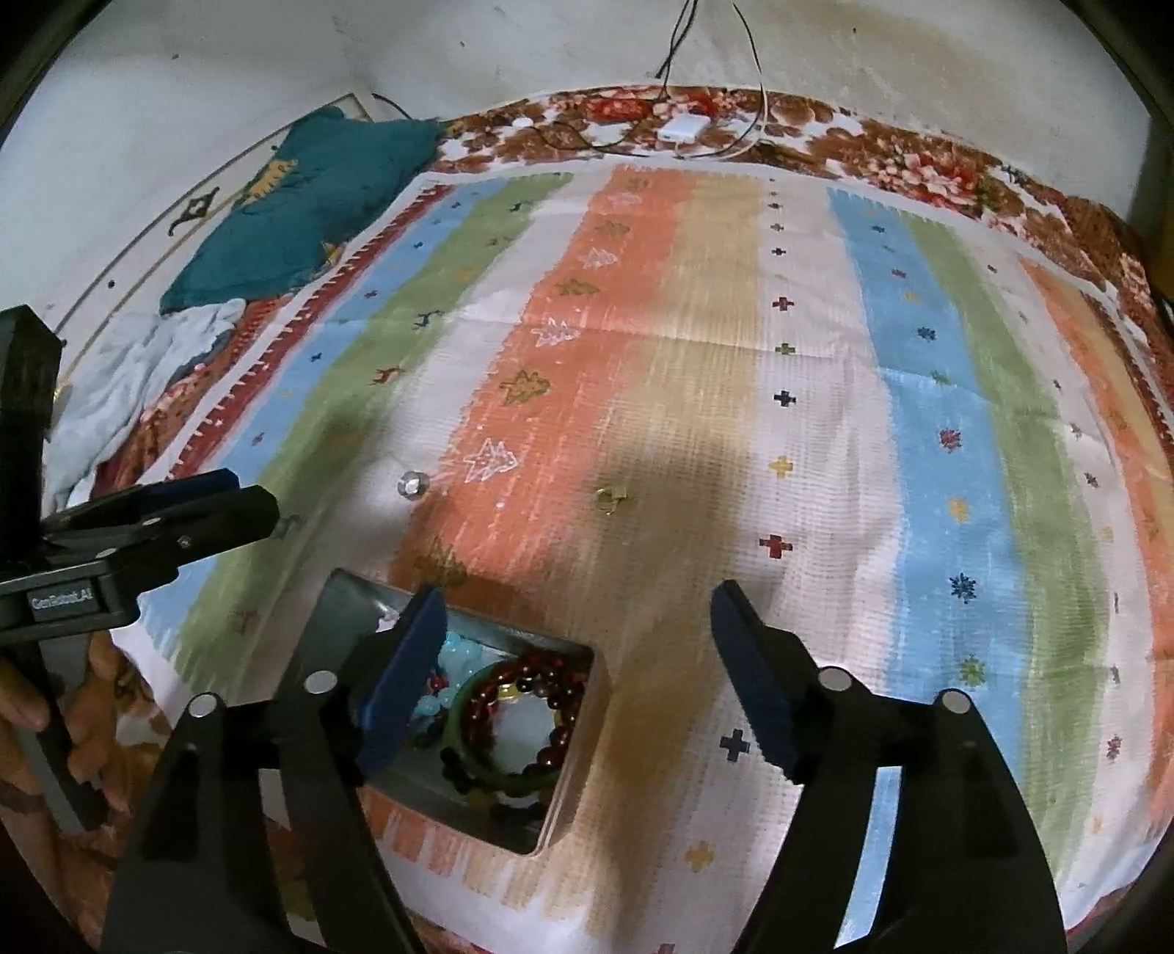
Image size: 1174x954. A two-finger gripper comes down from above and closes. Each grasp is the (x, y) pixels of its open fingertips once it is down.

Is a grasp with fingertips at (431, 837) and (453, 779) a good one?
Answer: Yes

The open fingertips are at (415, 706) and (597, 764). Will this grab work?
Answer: Yes

